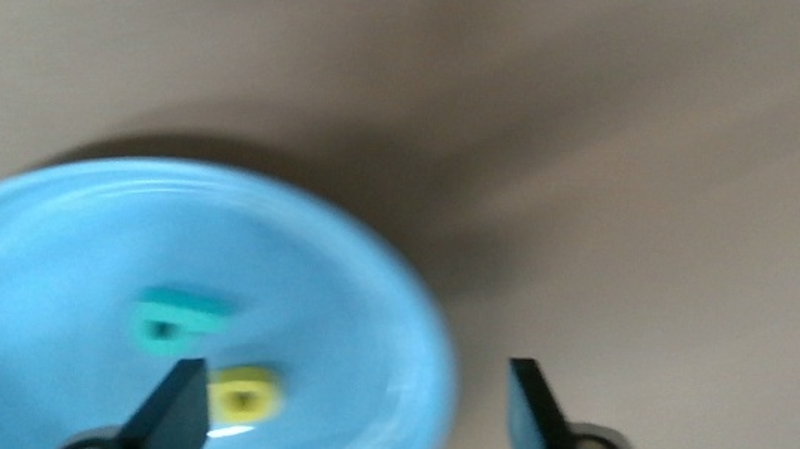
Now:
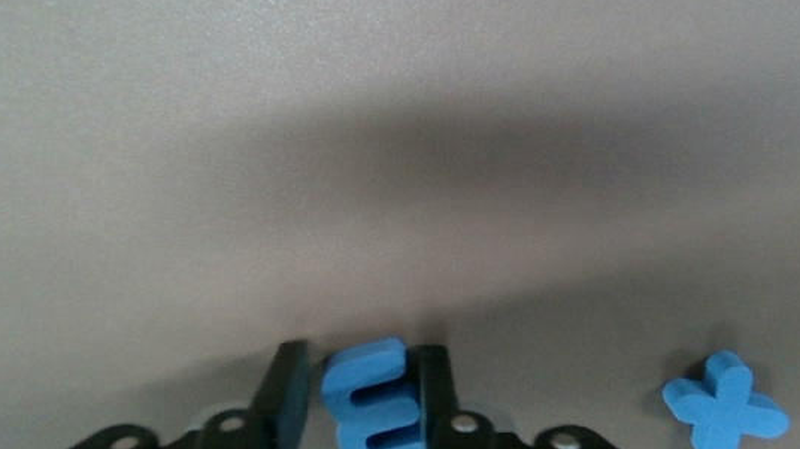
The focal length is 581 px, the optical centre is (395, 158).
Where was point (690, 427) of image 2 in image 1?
out of view
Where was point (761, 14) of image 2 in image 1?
out of view
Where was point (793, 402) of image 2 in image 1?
out of view
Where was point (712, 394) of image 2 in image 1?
out of view
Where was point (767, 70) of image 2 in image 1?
out of view
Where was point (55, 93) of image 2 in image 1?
out of view
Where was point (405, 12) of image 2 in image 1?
out of view
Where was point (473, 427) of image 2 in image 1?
on the gripper
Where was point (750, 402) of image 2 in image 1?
out of view
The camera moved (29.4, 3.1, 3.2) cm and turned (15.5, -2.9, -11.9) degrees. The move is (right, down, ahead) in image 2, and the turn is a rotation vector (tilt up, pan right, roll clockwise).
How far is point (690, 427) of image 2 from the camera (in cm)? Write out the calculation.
Same point in image 1: out of view, so can't triangulate
Depth by eye ≈ 16.2 cm
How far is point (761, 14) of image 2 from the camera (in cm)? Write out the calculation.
Same point in image 1: out of view, so can't triangulate
Depth by eye ≈ 14.1 cm
